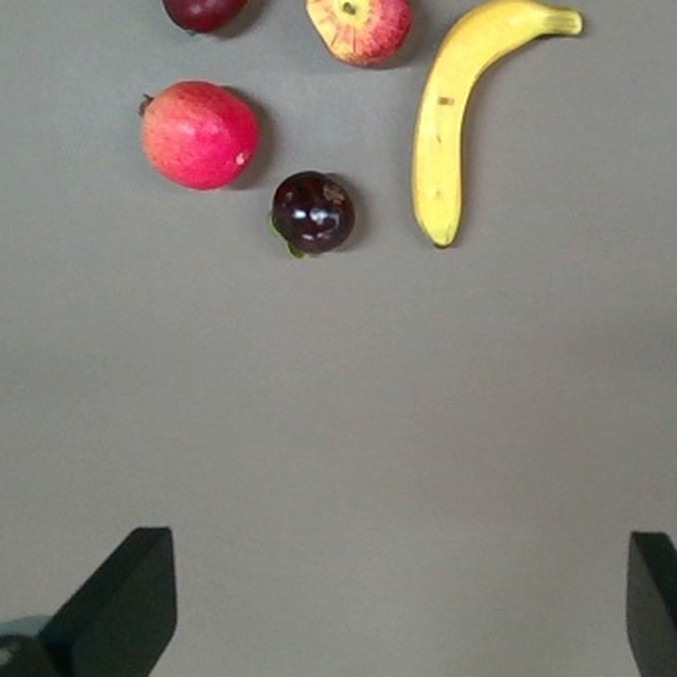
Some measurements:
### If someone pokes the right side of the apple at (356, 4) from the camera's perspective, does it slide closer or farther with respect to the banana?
farther

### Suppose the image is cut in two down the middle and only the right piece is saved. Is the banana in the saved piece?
yes

